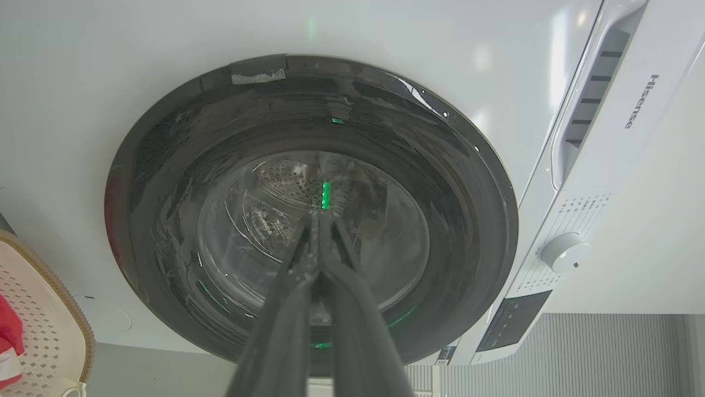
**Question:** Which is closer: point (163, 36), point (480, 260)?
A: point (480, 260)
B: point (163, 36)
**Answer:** B

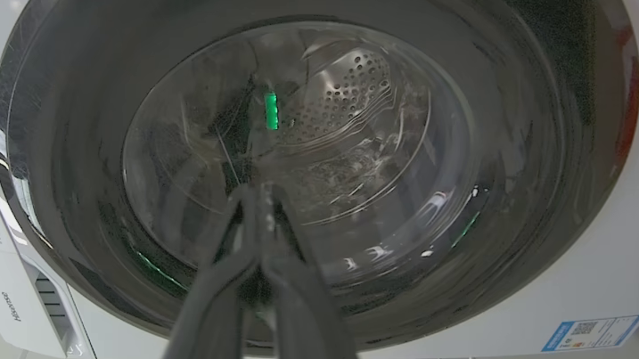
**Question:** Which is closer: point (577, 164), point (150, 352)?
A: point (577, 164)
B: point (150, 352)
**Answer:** A

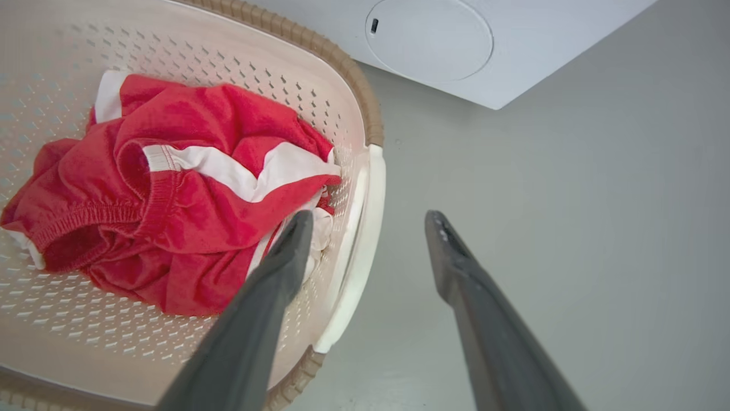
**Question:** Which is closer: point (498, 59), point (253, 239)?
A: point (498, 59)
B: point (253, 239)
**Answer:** B

